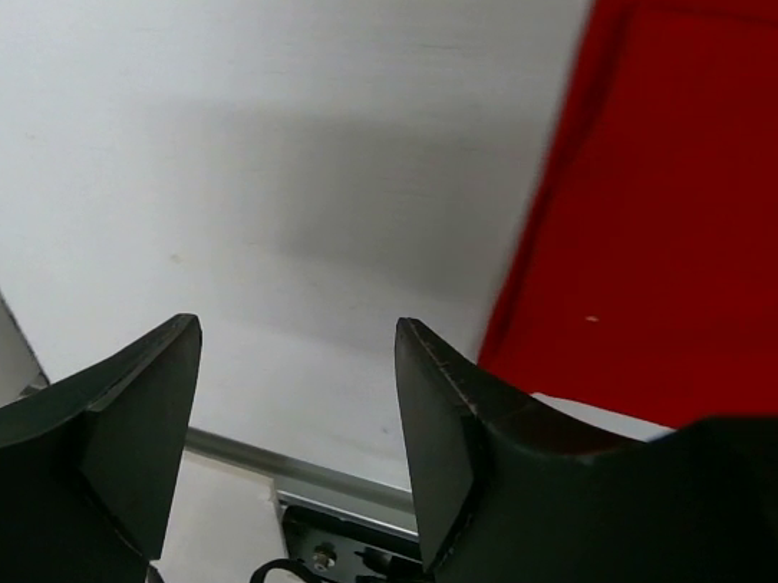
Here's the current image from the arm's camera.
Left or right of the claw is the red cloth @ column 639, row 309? right
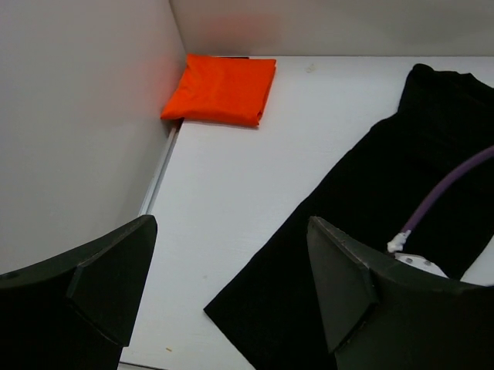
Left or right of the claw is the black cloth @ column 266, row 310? right
